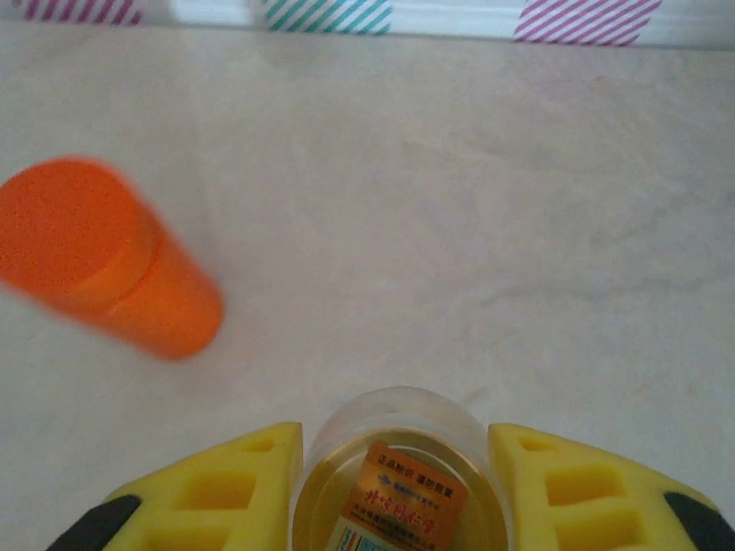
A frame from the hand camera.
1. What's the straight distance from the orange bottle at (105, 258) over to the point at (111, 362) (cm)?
12.0 cm.
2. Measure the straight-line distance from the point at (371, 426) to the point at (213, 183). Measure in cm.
22.8 cm.
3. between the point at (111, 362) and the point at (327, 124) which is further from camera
The point at (327, 124).
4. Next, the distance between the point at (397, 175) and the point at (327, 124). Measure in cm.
5.8 cm.
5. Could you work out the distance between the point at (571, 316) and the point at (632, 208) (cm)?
8.4 cm.
